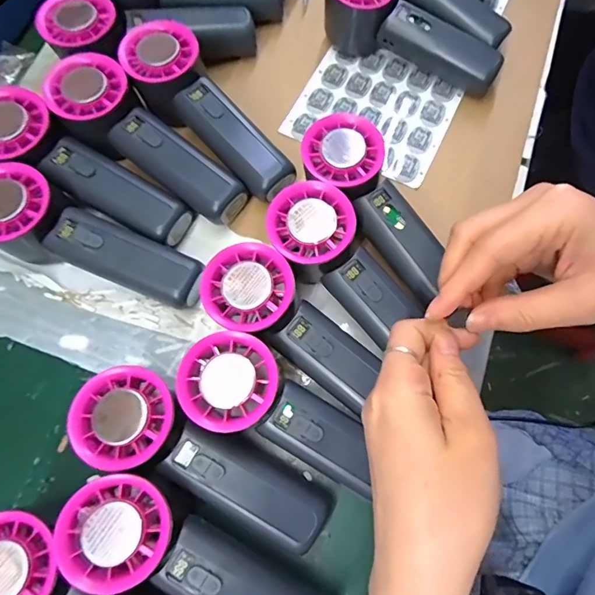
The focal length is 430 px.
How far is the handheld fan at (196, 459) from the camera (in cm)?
25.5
